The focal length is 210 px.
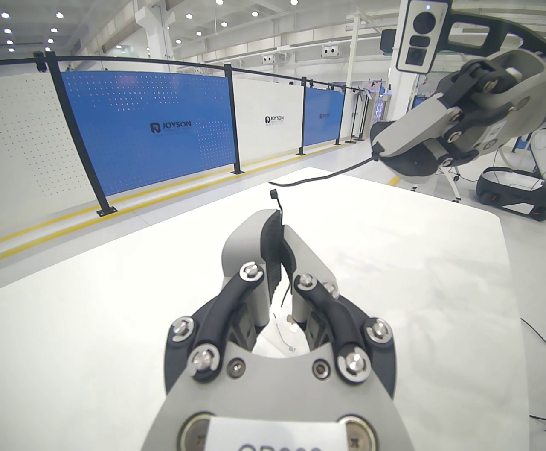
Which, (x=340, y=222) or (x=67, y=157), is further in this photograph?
(x=67, y=157)

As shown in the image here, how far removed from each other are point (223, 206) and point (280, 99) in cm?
276.8

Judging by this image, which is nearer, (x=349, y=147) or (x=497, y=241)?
(x=497, y=241)

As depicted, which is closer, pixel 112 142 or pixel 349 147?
pixel 112 142

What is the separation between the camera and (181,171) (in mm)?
2014

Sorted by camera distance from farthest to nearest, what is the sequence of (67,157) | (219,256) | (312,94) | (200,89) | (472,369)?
(312,94) > (200,89) > (67,157) > (219,256) > (472,369)

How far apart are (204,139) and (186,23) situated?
13.889 feet

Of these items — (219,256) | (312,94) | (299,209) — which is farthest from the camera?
(312,94)

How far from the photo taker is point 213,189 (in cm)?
214.3

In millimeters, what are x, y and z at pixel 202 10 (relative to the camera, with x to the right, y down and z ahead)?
(-1511, -4355, 3824)

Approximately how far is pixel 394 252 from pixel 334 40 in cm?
578.5

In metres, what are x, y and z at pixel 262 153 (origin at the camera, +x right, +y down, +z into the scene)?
(-0.194, -1.001, 2.822)

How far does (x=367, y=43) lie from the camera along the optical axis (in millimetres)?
4126

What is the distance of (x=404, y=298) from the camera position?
27.3 centimetres

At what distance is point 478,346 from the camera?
21.2 centimetres

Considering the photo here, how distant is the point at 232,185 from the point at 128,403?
2181mm

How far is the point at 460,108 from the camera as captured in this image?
165mm

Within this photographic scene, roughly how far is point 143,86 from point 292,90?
77.81 inches

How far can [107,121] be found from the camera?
1.434 m

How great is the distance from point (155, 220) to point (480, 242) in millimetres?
1844

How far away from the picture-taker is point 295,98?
290.8 cm

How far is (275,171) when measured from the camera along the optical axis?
2.698 meters

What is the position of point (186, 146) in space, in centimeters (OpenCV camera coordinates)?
(-87.7, -76.9, 195.5)
